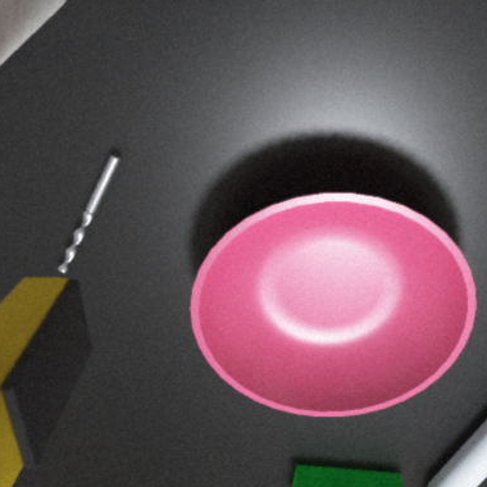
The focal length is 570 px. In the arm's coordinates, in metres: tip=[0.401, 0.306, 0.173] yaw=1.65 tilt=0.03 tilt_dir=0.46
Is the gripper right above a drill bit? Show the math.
Drill bit: pixel (91, 208)
Spot straight below the gripper: (312, 108)
Gap right in the image: about -0.083 m
Gap up in the image: about -0.039 m
Image right, in the arm's axes = (cos(yaw), sin(yaw)) = (cos(1.65), sin(1.65)) = (-0.079, 0.997)
Image up, in the arm's axes = (-sin(yaw), cos(yaw)) = (-0.997, -0.079)
Move = gap right * image right + gap up * image up = -0.083 * (-0.079, 0.997) + (-0.039) * (-0.997, -0.079) = (0.045, -0.080) m
Target = tip + move = (0.401, 0.306) + (0.045, -0.080) = (0.446, 0.226) m
Distance to move = sqrt(0.045^2 + (-0.080)^2) = 0.092 m
Lined up (within 0.02 m)? 0.092 >= 0.02, so no
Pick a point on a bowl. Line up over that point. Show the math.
Bowl: pixel (333, 305)
Spot straight below the gripper: (312, 108)
Gap right in the image: about 0.009 m
Gap up in the image: about -0.086 m
Image right, in the arm's axes = (cos(yaw), sin(yaw)) = (cos(1.65), sin(1.65)) = (-0.079, 0.997)
Image up, in the arm's axes = (-sin(yaw), cos(yaw)) = (-0.997, -0.079)
Move = gap right * image right + gap up * image up = 0.009 * (-0.079, 0.997) + (-0.086) * (-0.997, -0.079) = (0.085, 0.016) m
Target = tip + move = (0.401, 0.306) + (0.085, 0.016) = (0.486, 0.322) m
Distance to move = sqrt(0.085^2 + 0.016^2) = 0.086 m
Lined up already (within 0.02 m)? 0.086 >= 0.02, so no
